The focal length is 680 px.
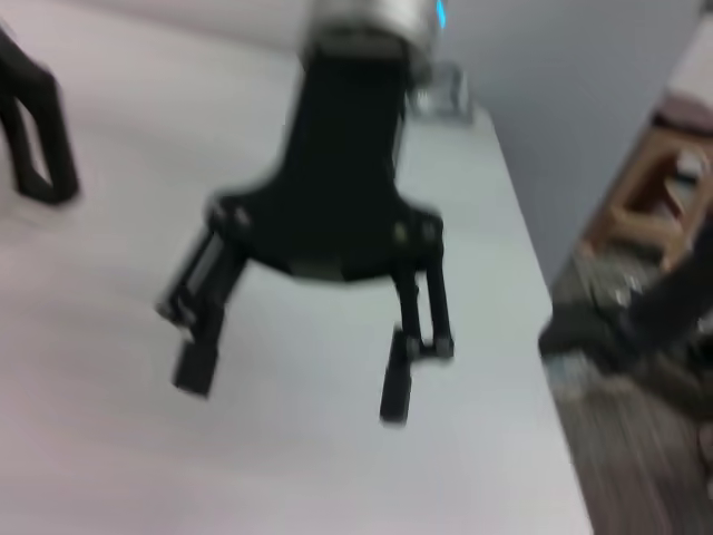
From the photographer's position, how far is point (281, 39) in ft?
2.71

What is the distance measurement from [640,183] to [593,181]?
4.015ft

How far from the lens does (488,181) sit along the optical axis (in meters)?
0.69

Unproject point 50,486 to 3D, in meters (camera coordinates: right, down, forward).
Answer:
(-0.139, 0.100, 0.318)

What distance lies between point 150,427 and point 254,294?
0.422 feet

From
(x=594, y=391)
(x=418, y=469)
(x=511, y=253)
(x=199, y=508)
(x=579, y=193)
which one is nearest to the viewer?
(x=199, y=508)

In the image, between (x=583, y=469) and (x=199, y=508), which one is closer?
(x=199, y=508)

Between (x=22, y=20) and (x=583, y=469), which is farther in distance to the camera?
(x=583, y=469)

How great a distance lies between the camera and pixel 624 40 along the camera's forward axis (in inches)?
33.08

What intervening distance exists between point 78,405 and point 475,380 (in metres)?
0.24

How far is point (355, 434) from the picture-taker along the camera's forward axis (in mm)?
386

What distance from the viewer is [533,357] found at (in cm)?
48.5

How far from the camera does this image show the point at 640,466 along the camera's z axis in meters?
1.44

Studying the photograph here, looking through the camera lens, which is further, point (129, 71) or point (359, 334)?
point (129, 71)

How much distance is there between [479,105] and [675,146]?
1232 mm

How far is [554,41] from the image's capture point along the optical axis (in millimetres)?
839

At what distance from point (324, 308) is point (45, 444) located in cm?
19.6

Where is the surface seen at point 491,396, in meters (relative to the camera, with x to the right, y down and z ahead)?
(0.092, 0.081, 0.442)

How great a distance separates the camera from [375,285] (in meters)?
0.50

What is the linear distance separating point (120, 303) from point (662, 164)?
194.9cm

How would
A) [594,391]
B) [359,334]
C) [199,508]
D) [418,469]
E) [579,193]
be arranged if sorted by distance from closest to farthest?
1. [199,508]
2. [418,469]
3. [359,334]
4. [579,193]
5. [594,391]

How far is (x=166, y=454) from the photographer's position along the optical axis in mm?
346

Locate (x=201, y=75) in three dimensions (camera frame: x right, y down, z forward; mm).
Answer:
(-155, -206, 714)
